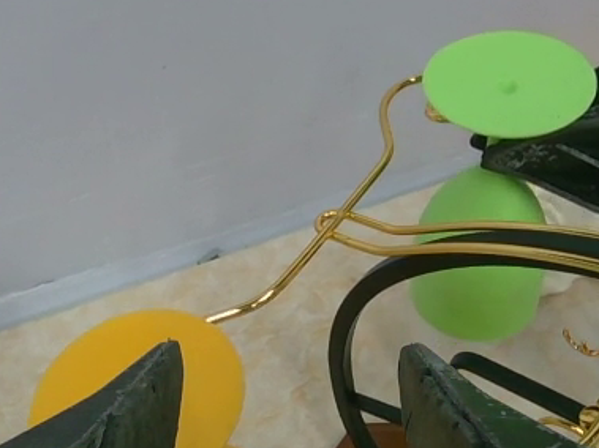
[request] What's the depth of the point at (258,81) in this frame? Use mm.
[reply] roughly 547 millimeters
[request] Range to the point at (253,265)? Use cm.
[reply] roughly 59.4 centimeters
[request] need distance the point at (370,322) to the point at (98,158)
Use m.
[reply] roughly 0.273 meters
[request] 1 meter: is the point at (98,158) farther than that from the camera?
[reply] no
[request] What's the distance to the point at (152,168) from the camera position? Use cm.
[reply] roughly 55.5 centimeters
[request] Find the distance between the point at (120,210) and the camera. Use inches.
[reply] roughly 22.3 inches
